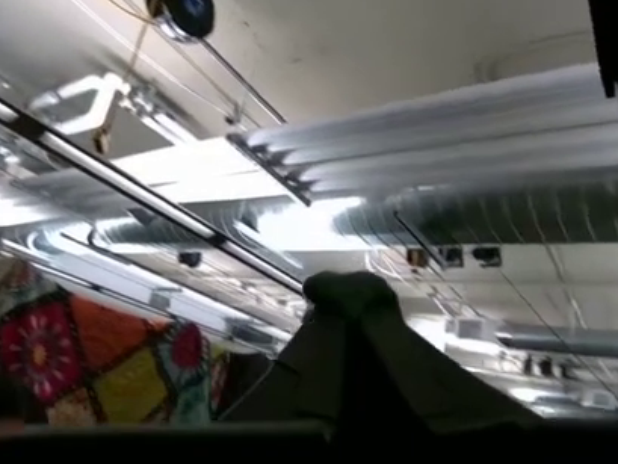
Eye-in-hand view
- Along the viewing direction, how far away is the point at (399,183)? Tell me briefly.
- Roughly 2.22 metres from the viewpoint.
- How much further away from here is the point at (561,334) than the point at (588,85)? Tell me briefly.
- The gap is 2.63 metres.
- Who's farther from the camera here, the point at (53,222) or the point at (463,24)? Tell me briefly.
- The farther one is the point at (53,222).
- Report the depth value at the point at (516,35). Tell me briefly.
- Estimated at 1.84 metres.
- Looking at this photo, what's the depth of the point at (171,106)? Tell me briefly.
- It's roughly 2.65 metres from the lens.
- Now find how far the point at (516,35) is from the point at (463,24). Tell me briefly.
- The distance is about 0.20 metres.
